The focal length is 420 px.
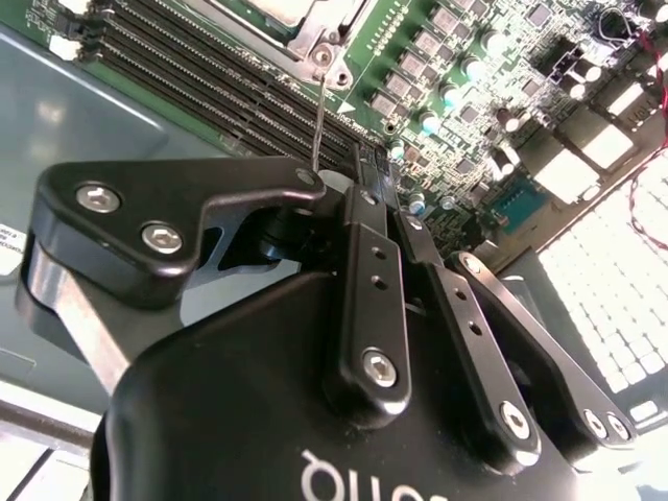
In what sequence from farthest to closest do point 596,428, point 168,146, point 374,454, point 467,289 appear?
point 168,146 > point 467,289 > point 596,428 > point 374,454

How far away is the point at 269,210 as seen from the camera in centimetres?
11.1

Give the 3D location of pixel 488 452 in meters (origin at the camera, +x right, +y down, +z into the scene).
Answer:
(0.027, 0.035, 0.070)

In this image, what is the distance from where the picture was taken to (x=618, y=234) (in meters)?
0.16

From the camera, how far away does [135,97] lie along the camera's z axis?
0.20m

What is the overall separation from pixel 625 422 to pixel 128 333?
0.361 ft

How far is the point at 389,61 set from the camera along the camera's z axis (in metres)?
0.18

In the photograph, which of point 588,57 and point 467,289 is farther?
point 588,57

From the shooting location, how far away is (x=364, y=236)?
10.4cm

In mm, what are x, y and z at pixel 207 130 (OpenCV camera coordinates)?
(-63, -60, 209)

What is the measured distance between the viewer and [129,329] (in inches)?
2.76

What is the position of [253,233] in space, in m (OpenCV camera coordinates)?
(-0.022, -0.004, 0.114)

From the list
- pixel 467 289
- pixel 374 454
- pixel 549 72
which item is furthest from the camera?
pixel 549 72

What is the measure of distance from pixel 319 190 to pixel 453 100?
0.10 m

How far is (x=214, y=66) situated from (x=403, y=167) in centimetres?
10.4

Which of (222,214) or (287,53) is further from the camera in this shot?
(287,53)

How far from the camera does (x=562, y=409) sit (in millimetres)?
92

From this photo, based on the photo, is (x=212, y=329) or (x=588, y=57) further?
(x=588, y=57)

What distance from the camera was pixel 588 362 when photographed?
0.490ft

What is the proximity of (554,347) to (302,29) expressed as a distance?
152mm

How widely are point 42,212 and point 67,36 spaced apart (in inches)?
5.63

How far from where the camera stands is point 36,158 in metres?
0.15

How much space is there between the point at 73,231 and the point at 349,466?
2.26 inches
